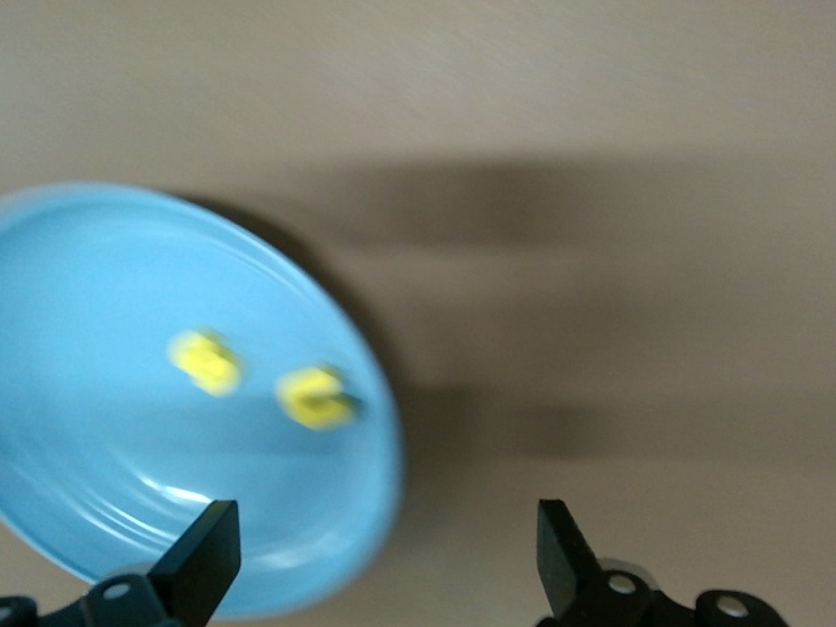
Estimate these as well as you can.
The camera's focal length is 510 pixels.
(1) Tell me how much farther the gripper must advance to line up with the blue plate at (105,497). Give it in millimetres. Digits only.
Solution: 75
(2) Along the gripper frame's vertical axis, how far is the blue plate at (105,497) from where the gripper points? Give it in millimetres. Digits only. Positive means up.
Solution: -30
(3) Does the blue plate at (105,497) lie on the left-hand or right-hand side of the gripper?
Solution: left
